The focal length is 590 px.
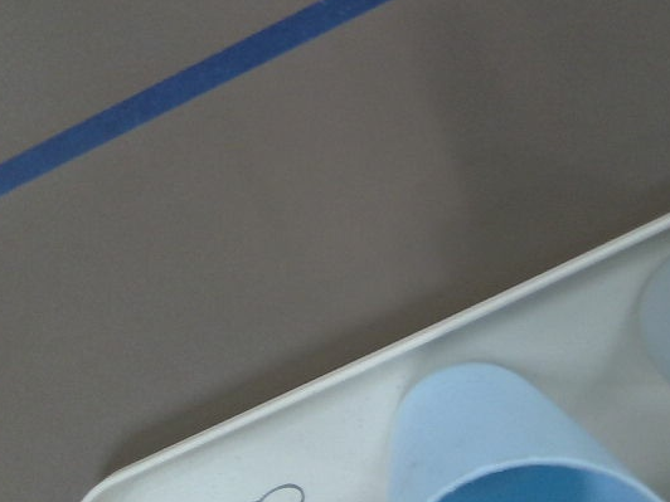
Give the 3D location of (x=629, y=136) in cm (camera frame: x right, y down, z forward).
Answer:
(9.7, -3.8, 19.2)

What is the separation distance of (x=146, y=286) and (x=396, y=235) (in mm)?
91

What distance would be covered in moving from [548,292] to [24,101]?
0.192 m

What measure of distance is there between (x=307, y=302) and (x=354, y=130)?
0.206 ft

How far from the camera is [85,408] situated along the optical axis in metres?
0.223

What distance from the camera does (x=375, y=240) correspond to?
0.204 metres

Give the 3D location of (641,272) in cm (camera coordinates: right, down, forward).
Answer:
(10.5, 0.7, 19.9)

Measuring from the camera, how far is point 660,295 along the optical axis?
0.638 feet

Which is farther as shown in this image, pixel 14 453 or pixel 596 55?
pixel 14 453

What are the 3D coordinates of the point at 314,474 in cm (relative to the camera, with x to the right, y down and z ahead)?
(-0.8, 8.4, 22.1)

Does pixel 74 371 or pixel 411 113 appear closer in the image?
pixel 411 113

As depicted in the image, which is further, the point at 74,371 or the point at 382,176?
the point at 74,371

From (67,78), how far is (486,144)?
144 millimetres

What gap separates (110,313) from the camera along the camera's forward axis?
0.705 feet

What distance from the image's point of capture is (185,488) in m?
0.225

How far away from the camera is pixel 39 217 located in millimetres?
210

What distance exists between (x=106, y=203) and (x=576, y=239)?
0.537ft

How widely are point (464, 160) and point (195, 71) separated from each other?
95mm

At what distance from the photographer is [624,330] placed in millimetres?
204

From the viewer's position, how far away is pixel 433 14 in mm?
188

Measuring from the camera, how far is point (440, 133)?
19.6 centimetres
